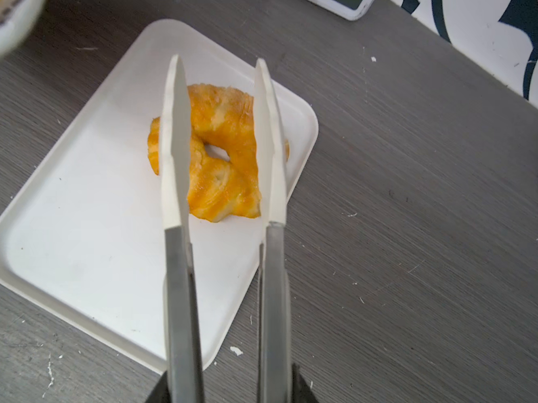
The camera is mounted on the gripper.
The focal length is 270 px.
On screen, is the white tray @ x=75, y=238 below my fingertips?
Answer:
No
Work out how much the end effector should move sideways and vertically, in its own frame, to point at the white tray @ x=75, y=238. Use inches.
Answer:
5.6 in to the left and 1.3 in down
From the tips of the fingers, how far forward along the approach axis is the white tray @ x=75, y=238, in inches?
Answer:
About 6.4 in
